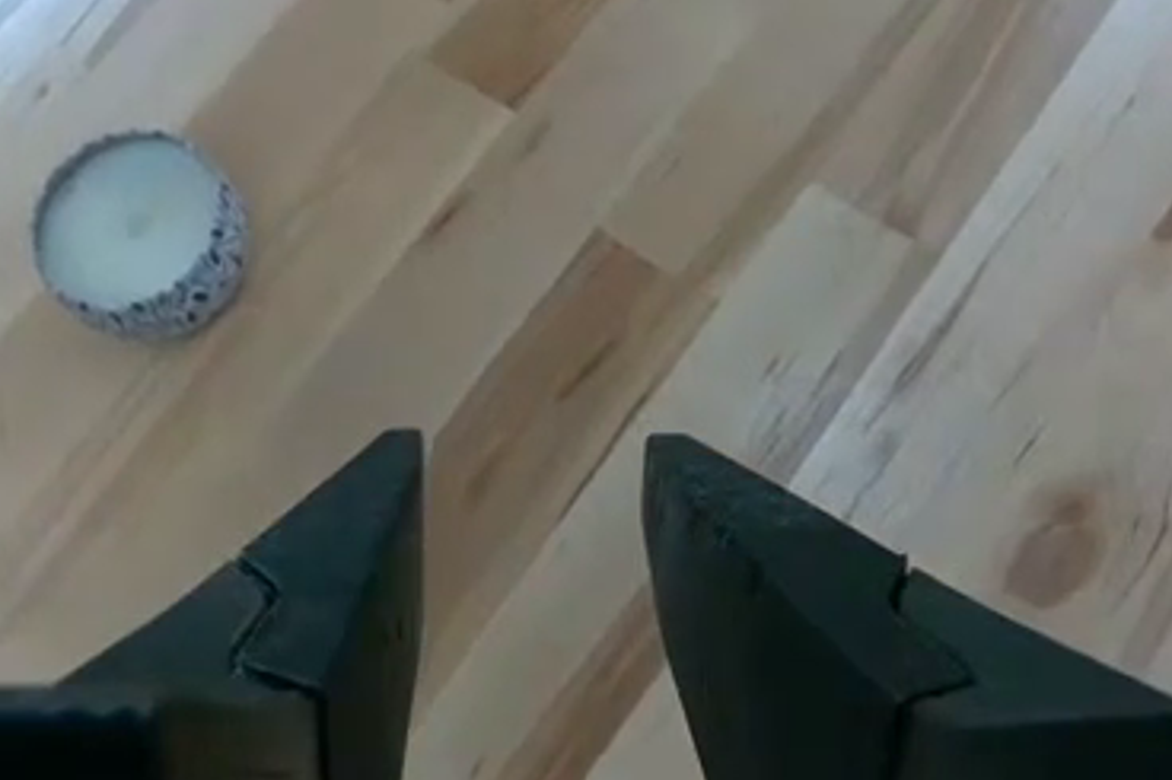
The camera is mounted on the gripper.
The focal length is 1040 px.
the round candle bowl_width (mm): 65
measured depth of the round candle bowl (mm): 305
